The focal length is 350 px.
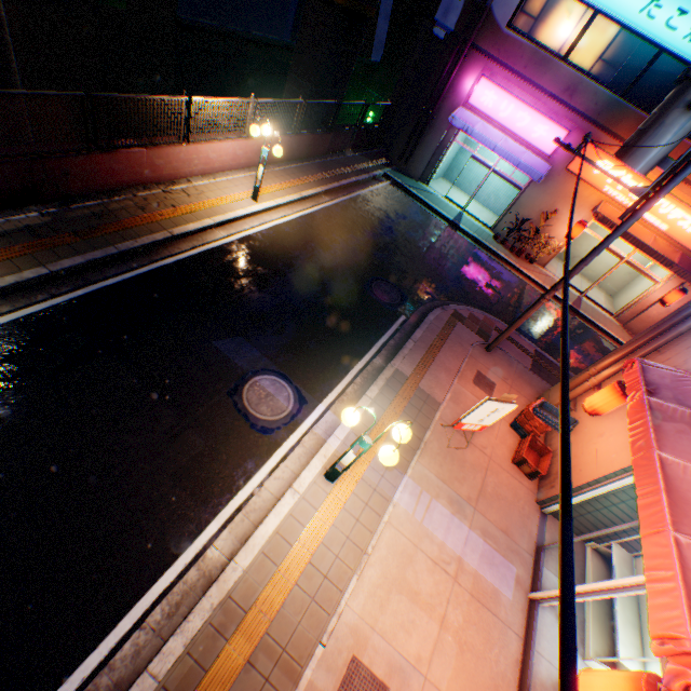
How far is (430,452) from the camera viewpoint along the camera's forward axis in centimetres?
765

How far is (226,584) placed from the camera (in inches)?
189

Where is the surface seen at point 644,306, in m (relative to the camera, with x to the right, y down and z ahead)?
(14.31, -1.89, 16.56)

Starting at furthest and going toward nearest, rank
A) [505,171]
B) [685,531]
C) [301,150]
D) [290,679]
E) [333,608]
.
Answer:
[505,171] > [301,150] > [333,608] > [290,679] > [685,531]

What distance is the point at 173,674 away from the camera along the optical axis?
4098 millimetres

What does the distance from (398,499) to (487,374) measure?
5.32 metres

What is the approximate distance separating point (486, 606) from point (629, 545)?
3.71m

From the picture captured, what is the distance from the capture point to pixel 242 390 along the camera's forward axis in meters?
7.03

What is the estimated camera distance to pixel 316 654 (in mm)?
4727

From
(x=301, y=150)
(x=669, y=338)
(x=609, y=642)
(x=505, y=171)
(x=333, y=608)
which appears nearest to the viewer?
(x=333, y=608)

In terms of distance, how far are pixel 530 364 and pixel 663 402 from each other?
6.07m

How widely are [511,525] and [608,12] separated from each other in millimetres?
17763

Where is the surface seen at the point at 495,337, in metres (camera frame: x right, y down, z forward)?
(5.12, -0.28, 11.82)

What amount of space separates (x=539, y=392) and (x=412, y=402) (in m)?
5.03

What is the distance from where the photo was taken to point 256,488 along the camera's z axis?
5961mm

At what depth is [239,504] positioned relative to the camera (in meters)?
5.70

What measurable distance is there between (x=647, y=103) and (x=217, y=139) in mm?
16418

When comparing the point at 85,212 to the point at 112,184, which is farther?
the point at 112,184

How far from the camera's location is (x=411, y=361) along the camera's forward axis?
934 cm

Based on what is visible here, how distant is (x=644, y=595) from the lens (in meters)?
6.54

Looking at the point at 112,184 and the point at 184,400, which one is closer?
the point at 184,400

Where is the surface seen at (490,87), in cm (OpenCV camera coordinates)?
(646, -1145, 1536)
